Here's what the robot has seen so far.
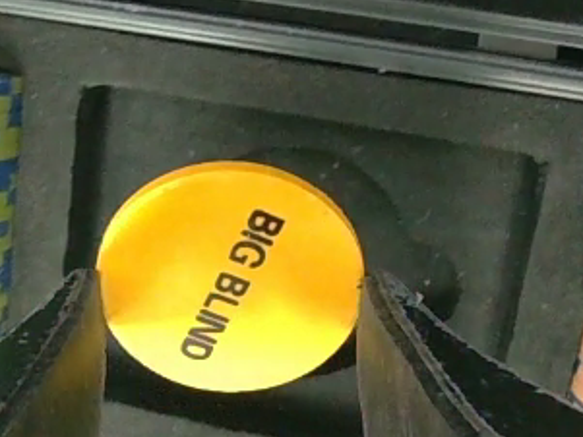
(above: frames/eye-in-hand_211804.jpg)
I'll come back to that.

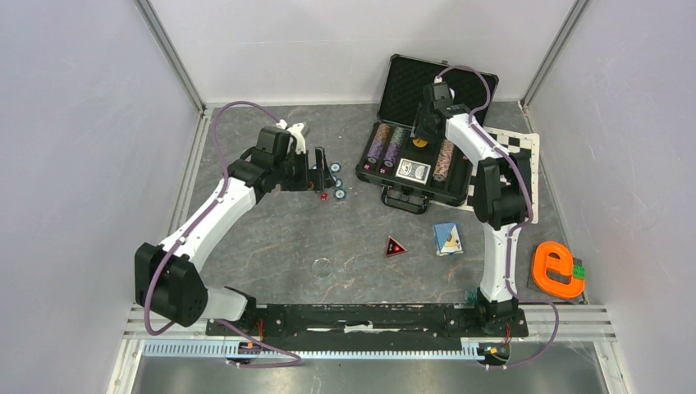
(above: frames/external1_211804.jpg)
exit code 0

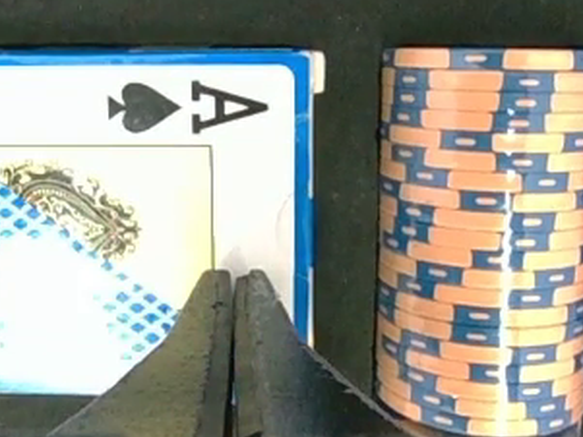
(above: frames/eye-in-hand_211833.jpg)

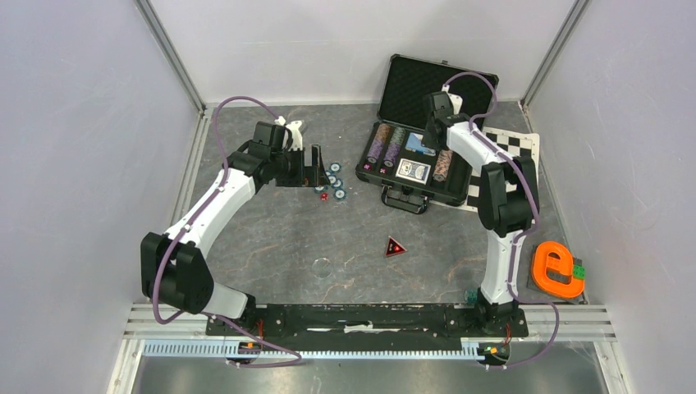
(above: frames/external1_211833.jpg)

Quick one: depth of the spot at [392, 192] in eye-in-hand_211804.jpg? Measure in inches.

7

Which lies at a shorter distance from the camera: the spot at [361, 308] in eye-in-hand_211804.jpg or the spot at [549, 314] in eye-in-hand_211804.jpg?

spot at [361, 308] in eye-in-hand_211804.jpg

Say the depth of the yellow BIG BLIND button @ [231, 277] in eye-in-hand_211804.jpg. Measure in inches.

6

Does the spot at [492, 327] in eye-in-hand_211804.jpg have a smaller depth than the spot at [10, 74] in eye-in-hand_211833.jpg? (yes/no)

No.

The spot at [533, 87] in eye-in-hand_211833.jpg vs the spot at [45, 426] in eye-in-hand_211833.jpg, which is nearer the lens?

spot at [533, 87] in eye-in-hand_211833.jpg

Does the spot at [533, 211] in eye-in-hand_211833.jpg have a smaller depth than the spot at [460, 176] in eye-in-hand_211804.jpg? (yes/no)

Yes.

